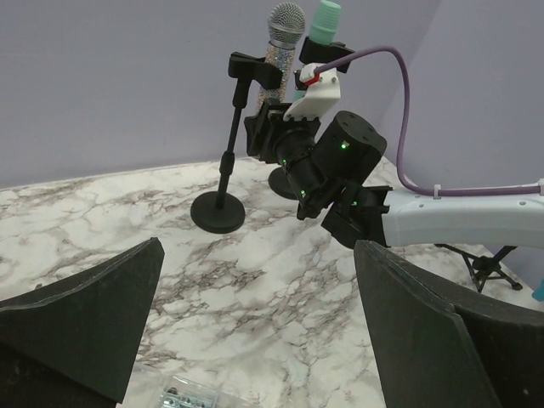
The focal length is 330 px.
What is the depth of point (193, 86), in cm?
66.4
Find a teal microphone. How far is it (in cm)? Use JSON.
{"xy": [325, 21], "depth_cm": 54.3}
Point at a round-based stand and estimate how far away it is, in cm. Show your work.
Position in the image: (214, 220)
Opposite edges: (190, 208), (244, 216)
Span in the image = √((244 - 190)² + (216 - 208)²) = 55 px
Actual span ≈ 10.7 cm
Distance = focal length · actual span / span in the image = 330 · 10.7 / 55 = 64.2 cm
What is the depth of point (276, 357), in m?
0.49
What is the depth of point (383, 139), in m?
0.38
